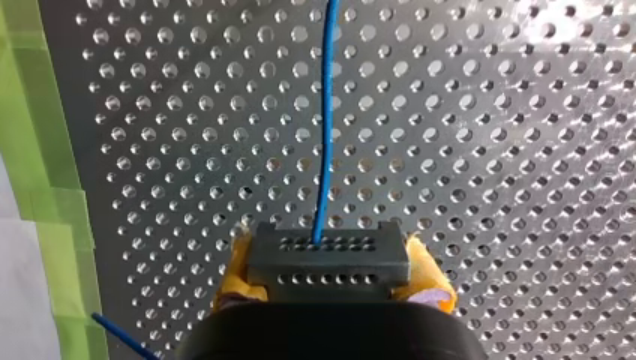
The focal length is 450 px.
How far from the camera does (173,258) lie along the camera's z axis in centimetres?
32.6

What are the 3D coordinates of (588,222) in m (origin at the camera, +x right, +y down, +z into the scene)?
(0.175, 0.020, 0.295)

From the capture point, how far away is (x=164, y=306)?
0.344m

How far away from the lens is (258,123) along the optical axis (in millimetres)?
285

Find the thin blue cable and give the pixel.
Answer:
(327, 150)

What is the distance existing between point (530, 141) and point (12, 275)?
0.379 metres

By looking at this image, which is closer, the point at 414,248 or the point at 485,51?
the point at 414,248

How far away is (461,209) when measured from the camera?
0.297 metres

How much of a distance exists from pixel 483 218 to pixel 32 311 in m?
0.346

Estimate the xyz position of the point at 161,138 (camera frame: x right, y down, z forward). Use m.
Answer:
(-0.103, -0.035, 0.293)

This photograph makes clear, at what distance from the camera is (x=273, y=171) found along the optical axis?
0.972 feet

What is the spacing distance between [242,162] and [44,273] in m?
0.179

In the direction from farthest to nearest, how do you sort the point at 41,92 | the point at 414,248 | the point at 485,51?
the point at 41,92 → the point at 485,51 → the point at 414,248

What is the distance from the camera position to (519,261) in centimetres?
30.9

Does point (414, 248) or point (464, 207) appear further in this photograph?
point (464, 207)

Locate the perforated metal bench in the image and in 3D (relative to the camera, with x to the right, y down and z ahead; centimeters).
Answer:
(525, 150), at (12.7, -2.6, 28.0)

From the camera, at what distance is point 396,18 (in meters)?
0.257

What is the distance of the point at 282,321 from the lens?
3.16 inches

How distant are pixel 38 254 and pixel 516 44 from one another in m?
0.351

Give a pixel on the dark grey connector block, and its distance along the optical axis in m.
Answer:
[326,254], 0.116 m
